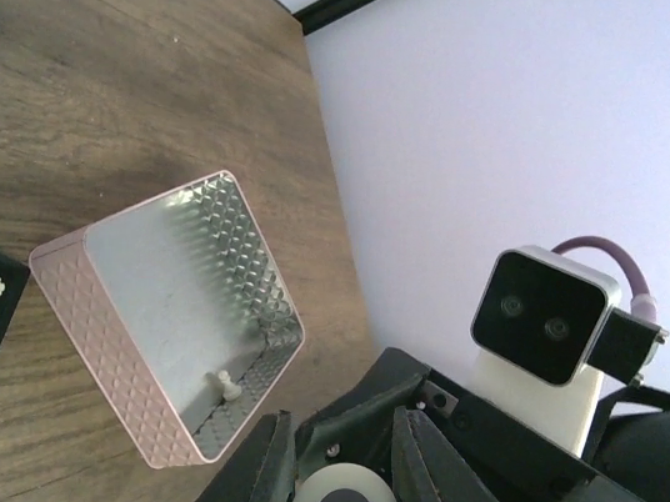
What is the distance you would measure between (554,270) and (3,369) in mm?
283

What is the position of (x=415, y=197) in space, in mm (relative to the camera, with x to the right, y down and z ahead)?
(121, -80, 736)

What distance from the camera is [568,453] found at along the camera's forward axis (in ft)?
0.533

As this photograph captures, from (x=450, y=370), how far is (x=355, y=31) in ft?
1.808

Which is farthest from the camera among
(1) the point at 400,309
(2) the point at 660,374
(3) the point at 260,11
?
(1) the point at 400,309

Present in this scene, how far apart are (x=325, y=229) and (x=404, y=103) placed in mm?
246

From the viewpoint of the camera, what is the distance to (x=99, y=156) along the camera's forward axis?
0.364 m

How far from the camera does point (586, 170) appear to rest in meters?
0.636

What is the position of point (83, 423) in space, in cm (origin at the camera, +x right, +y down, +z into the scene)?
(-15.4, 10.6, 29.7)

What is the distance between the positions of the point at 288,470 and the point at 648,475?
205 mm

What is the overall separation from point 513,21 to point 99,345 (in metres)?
0.670

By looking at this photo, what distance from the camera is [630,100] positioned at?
61.6 cm

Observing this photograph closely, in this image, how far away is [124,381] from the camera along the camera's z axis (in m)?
0.302

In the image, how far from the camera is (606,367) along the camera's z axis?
0.171 m

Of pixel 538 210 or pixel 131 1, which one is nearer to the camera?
pixel 131 1

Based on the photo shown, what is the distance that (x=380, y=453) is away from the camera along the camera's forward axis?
177mm

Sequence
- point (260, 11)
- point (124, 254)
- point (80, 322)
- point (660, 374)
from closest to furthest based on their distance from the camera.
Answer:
point (80, 322), point (124, 254), point (660, 374), point (260, 11)

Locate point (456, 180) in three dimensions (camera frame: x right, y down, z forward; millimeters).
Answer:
(177, -102, 711)

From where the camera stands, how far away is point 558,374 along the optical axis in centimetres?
16.7

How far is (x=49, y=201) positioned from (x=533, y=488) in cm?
31.8

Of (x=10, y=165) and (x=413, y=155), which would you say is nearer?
(x=10, y=165)

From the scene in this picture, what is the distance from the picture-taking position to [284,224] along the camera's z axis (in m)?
0.573

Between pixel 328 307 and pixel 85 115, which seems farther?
pixel 328 307
